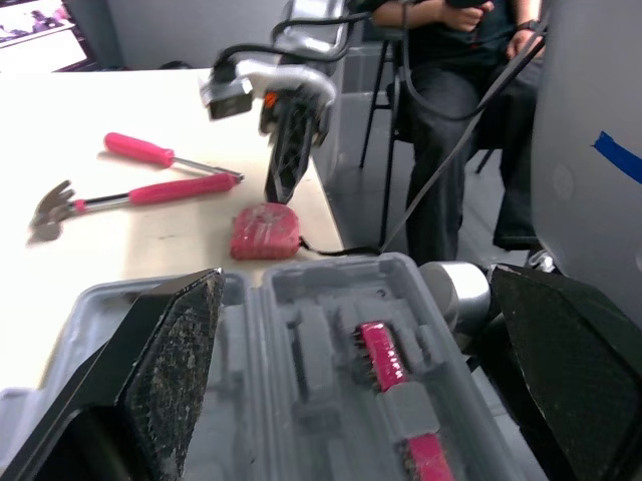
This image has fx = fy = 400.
- Work out how far the spot at pixel (x=214, y=70) is from the camera's viewpoint. (in metres) Round it. Digits only.
= 0.31
- I'm trying to figure out if the spot at pixel (x=115, y=248) or the spot at pixel (x=175, y=433) is closer to the camera. Which?
= spot at pixel (x=175, y=433)
- Check: the spot at pixel (x=263, y=242) nearer than 0.7 m to camera? Yes or no?
= yes
- How far away from the viewer does the spot at pixel (x=356, y=269) sit? (in metres) Round it. Digits only.
= 0.30
- Find the real distance, not the image one, between the spot at pixel (x=356, y=269) and the spot at pixel (x=319, y=371). (in metres) Round it. Digits only.
= 0.09
